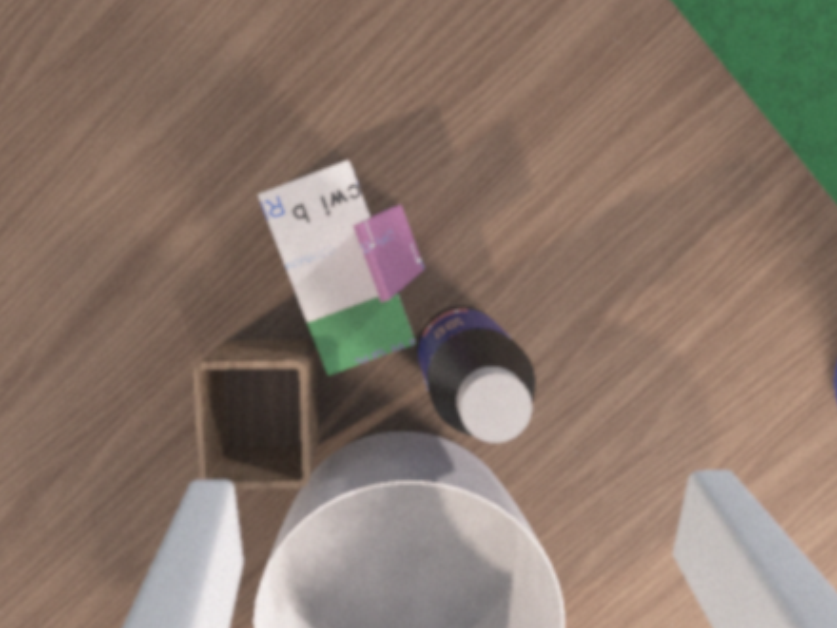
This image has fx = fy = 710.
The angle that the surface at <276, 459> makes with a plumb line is 0°.
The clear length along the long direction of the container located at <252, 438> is 6 centimeters.
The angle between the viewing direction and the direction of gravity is 10°.
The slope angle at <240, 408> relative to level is 0°.
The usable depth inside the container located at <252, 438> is 6 centimeters.
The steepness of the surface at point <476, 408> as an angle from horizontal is 0°.
